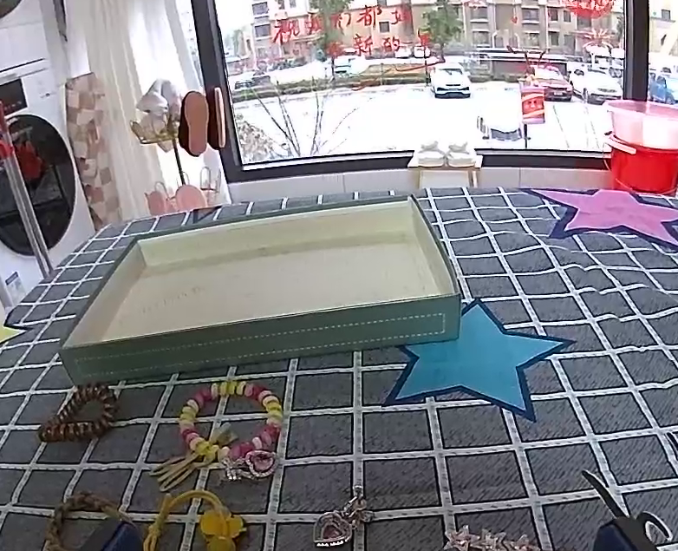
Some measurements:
Using depth, how far is the spot at pixel <420, 401> from the spot at pixel <88, 311>? No need to be exact. Around 0.28 meters.
Roughly how much farther back than the spot at pixel <420, 401> is the spot at pixel <385, 143>? No need to be exact. 1.93 meters, approximately.
What is the Euclidean distance between the spot at pixel <676, 173> and the spot at pixel <385, 143>? No need to be exact. I get 1.20 meters.
